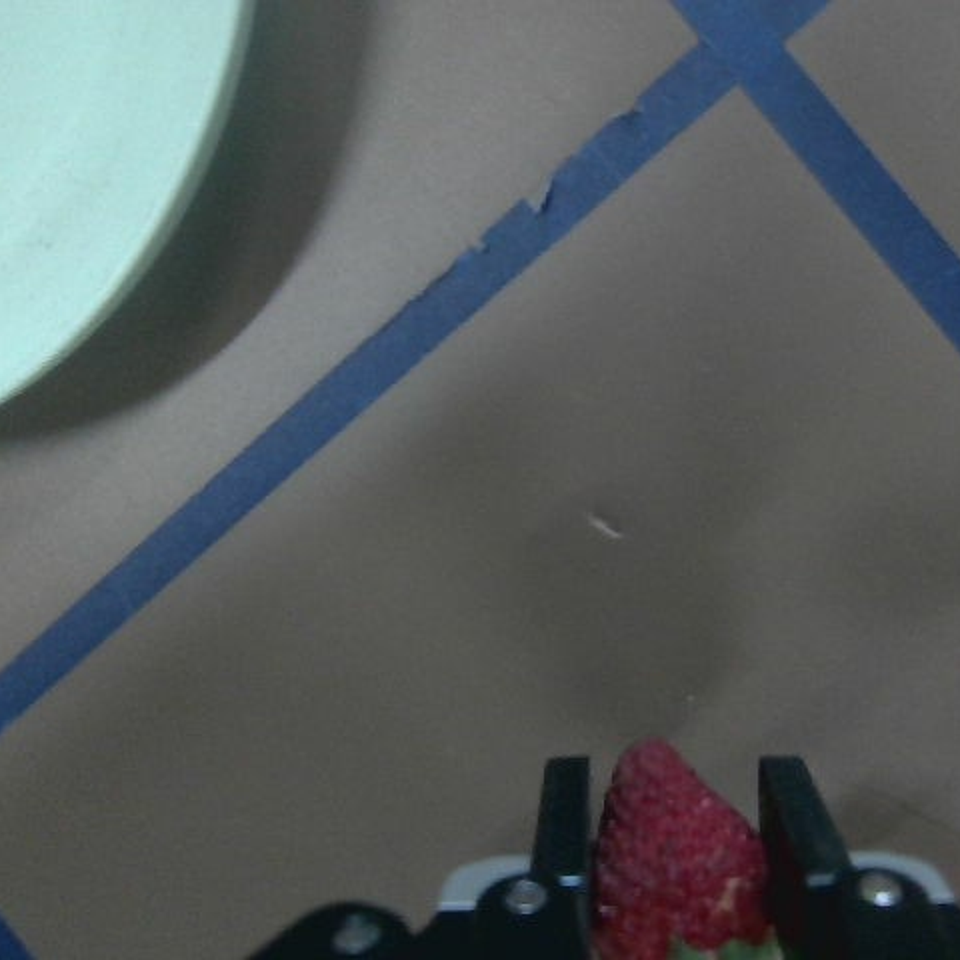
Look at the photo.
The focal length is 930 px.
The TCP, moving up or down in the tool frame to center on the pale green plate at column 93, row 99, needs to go 4.9 inches up.
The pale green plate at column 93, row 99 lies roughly 6.4 inches from the fingertips.
